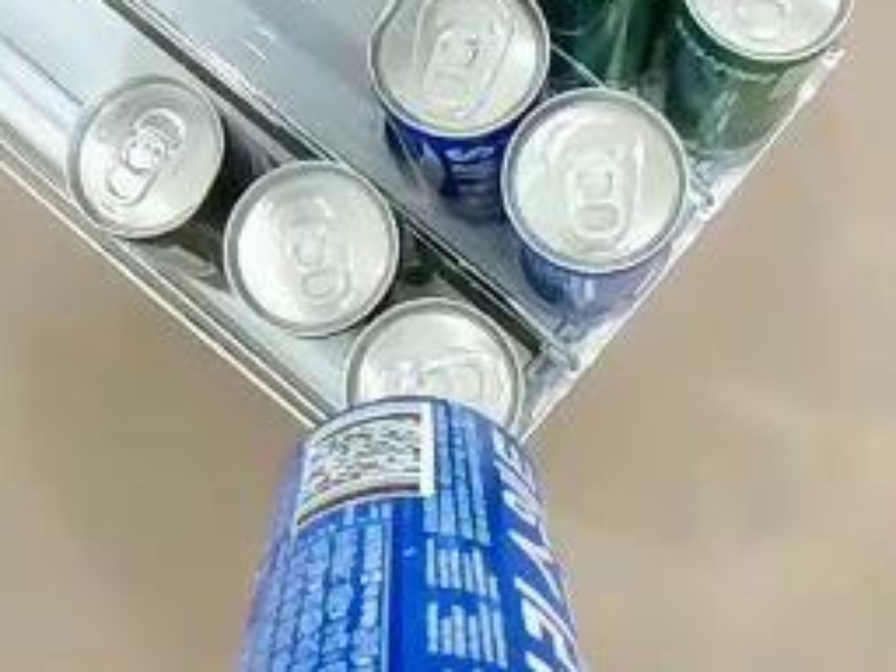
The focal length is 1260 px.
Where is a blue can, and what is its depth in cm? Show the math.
Pixel: (460, 40)
Opposite edges: (368, 59), (531, 111)
Size in the image = √((531 - 368)² + (111 - 59)²) = 171 px
Real size ≈ 4.9 cm
Depth = focal length · real size / size in the image = 1260 · 4.9 / 171 = 36.1 cm
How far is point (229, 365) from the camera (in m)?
0.489
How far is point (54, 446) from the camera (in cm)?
49.6
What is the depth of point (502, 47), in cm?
34.4
